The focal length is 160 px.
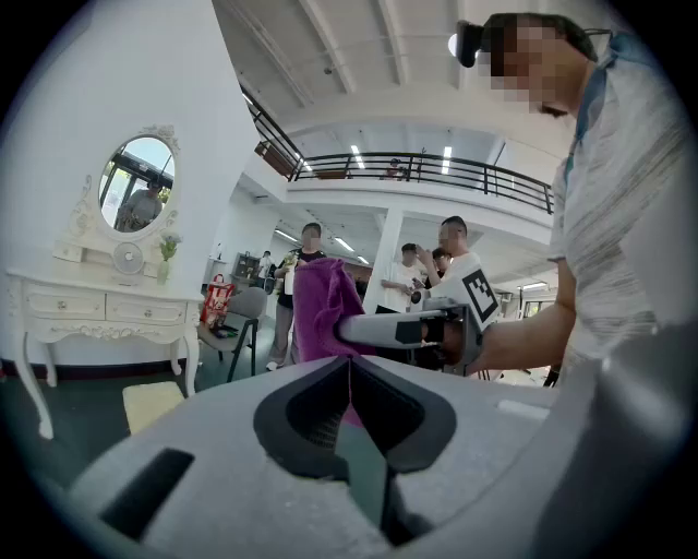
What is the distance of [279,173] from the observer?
3.205m

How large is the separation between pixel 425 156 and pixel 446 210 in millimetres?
1348

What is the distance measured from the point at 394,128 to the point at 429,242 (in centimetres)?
283.1

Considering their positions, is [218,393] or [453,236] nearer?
[218,393]

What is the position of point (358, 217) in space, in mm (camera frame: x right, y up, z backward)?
(211, 1378, -3737)

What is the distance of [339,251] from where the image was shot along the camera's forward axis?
216.60 inches

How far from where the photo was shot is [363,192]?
2681 mm

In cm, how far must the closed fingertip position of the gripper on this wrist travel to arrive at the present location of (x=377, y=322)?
3.4

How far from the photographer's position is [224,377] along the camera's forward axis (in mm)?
1094

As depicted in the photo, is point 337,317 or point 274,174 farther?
point 274,174

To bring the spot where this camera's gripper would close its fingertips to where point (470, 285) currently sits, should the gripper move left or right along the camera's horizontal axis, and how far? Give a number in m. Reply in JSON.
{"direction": "right", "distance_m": 0.118}

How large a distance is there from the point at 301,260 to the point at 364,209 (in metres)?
1.820

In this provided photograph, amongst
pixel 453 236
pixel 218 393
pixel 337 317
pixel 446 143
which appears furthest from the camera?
pixel 446 143

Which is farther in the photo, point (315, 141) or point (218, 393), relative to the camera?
point (315, 141)

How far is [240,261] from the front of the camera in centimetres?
393.9

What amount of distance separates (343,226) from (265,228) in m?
2.317

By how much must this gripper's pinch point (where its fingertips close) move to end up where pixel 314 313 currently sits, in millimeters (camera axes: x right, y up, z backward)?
(-37, 22, -25)

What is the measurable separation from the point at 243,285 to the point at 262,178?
285.4cm

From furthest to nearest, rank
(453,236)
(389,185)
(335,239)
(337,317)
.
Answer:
1. (335,239)
2. (389,185)
3. (453,236)
4. (337,317)

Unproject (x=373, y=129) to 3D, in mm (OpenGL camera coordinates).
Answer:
(566, 3437, -3076)

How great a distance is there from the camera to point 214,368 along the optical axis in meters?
1.125

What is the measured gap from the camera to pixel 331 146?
363.1cm

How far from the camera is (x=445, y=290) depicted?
0.550 feet

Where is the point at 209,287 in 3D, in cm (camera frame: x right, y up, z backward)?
(-108.4, -8.7, -106.1)

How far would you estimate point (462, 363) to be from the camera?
0.123m

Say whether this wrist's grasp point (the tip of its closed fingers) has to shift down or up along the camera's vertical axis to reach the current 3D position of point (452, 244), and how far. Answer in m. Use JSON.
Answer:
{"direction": "up", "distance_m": 0.279}

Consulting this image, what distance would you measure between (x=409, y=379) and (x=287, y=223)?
5.518 metres
